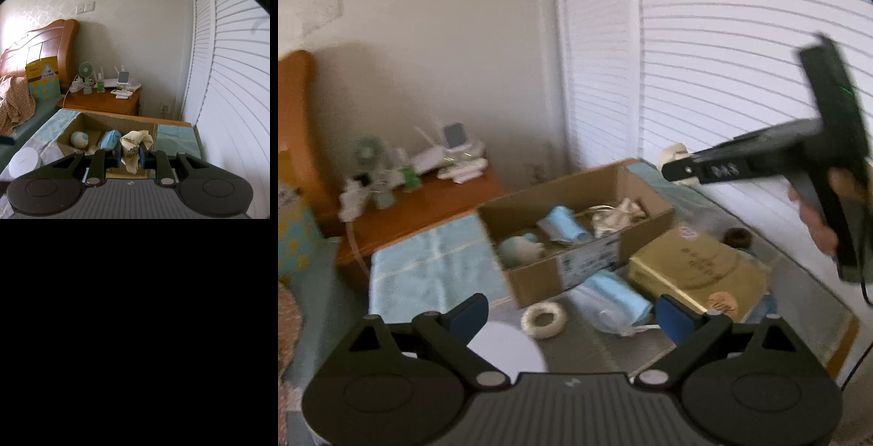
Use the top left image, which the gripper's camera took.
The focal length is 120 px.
how much farther is the ball near (79, 139) compared to the crumpled cream cloth near (135, 141)
Answer:
Approximately 0.160 metres
what is distance of the box near (118, 123) to the camera
Answer:
Approximately 0.353 metres
Estimate the camera's range to the wooden nightstand near (101, 103).
Answer:
Approximately 0.699 metres
Could you estimate how far the small fan near (86, 70) is from the camera?
Answer:
Approximately 0.755 metres
